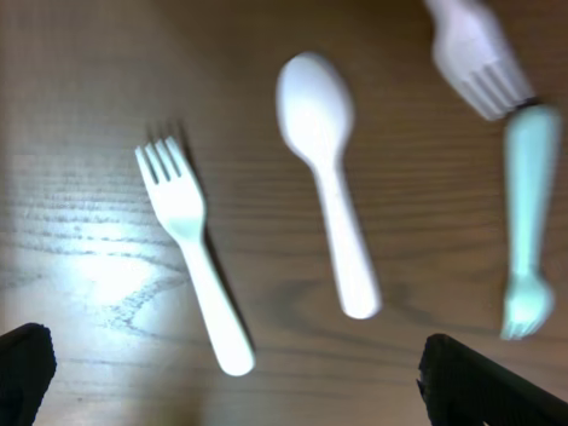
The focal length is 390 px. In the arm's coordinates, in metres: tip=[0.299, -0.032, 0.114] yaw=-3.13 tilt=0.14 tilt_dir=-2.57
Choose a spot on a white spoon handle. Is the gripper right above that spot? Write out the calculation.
White spoon handle: pixel (353, 270)
Spot straight below the gripper: (206, 198)
Gap right in the image ≈ 0.088 m
Gap up in the image ≈ -0.048 m
Image right, in the arm's axes = (cos(yaw), sin(yaw)) = (cos(-3.13), sin(-3.13)) = (-1.000, -0.012)
Image up, in the arm's axes = (-sin(yaw), cos(yaw)) = (0.012, -1.000)
Move = gap right · image right + gap up · image up = 0.088 · (-1.000, -0.012) + (-0.048) · (0.012, -1.000) = (-0.089, 0.047) m
Goal = tip + move = (0.299, -0.032) + (-0.089, 0.047) = (0.210, 0.015) m
Length of the move = √((-0.089)² + 0.047²) = 0.101 m
Lined up (within 0.02 m)? 0.101 ≥ 0.02, so no
